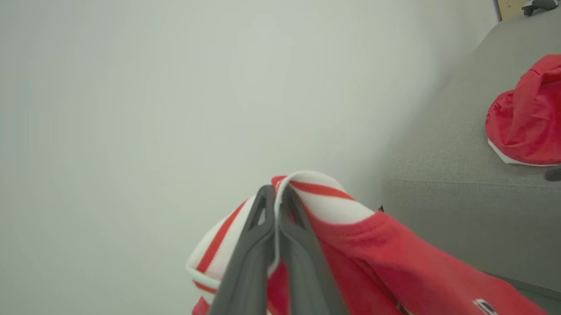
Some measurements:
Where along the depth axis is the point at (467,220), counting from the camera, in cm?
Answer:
Approx. 48 cm.
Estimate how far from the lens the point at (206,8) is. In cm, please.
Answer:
Approx. 62 cm.
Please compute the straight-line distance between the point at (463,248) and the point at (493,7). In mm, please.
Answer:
Approx. 1857 mm.
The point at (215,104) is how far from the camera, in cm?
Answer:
Approx. 65 cm.
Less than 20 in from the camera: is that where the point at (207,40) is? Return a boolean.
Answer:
False
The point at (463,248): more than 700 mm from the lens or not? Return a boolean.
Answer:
False
